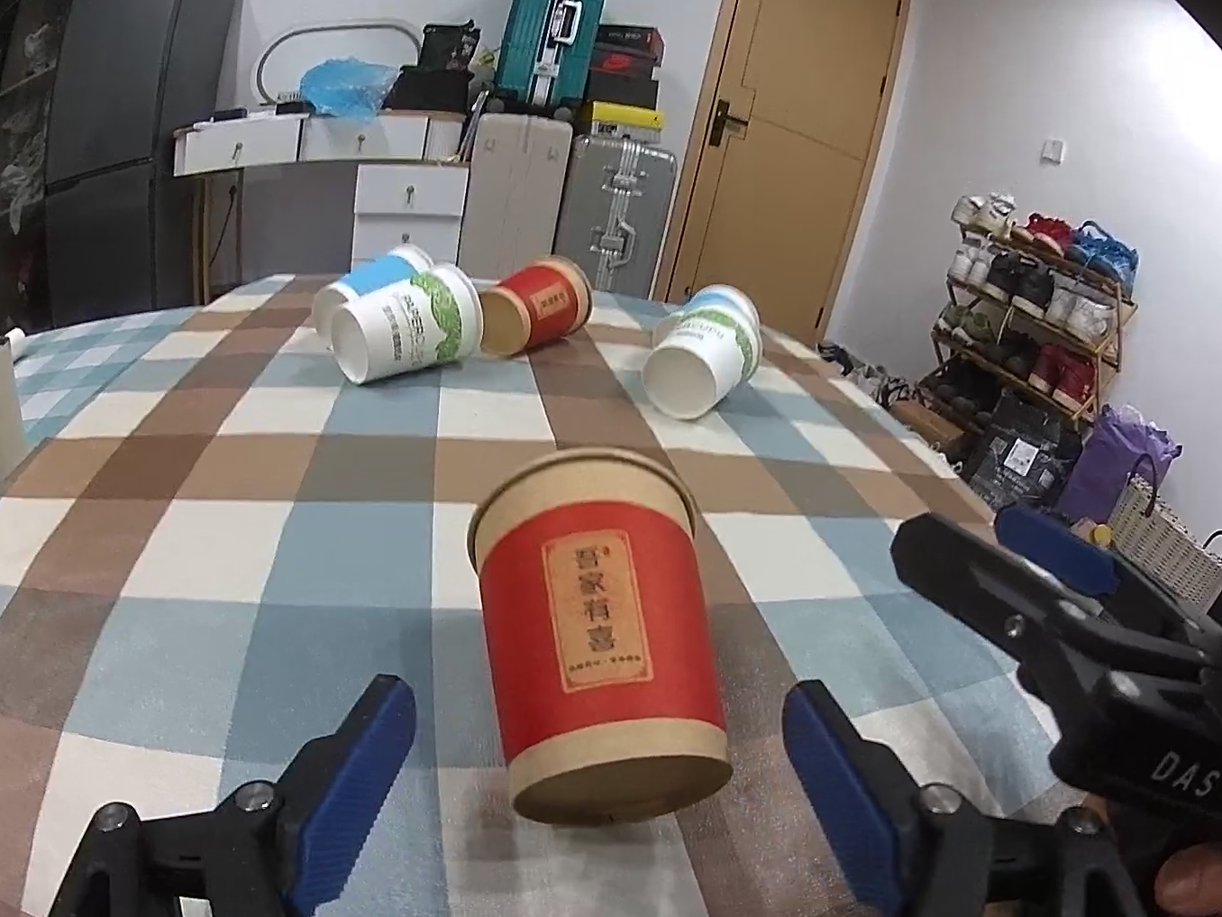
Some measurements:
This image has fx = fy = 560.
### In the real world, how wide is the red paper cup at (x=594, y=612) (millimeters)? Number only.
56

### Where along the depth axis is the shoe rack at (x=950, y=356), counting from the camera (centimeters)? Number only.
177.9

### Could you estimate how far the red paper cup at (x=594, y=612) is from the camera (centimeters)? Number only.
12.6

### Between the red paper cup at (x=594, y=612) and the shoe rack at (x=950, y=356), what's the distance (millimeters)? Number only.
2271

